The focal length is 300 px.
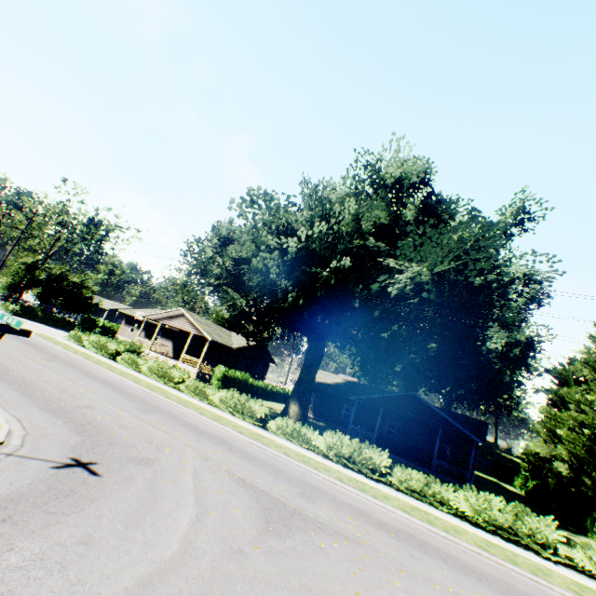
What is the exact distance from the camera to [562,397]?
3372 cm

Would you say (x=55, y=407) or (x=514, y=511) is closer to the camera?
(x=55, y=407)

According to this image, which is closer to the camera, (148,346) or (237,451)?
(237,451)

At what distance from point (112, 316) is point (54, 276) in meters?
42.0

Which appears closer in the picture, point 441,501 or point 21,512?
point 21,512

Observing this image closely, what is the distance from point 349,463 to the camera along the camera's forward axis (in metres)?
15.6

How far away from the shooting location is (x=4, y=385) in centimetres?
1037

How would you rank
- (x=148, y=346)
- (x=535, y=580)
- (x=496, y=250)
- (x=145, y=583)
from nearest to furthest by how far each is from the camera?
(x=145, y=583), (x=535, y=580), (x=496, y=250), (x=148, y=346)

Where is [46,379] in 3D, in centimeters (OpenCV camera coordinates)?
(-1072, 347, 1269)

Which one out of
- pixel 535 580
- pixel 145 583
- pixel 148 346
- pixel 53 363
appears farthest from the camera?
pixel 148 346

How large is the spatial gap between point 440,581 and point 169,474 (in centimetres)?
734

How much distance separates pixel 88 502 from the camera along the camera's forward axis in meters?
5.66

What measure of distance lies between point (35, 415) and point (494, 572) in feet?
47.7

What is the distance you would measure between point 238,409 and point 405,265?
43.6 feet

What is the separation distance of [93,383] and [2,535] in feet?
40.3

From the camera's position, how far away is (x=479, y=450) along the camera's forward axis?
5631cm

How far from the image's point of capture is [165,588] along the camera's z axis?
14.3 feet

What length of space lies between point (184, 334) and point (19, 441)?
3355 centimetres

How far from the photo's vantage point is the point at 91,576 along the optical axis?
4.12m

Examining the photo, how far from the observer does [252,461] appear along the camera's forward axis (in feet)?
37.8

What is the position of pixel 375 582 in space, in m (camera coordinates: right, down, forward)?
(1.66, 6.06, 6.35)

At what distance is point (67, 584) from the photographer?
12.8 feet

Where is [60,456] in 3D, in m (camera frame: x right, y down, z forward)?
(-5.53, 3.69, 6.92)
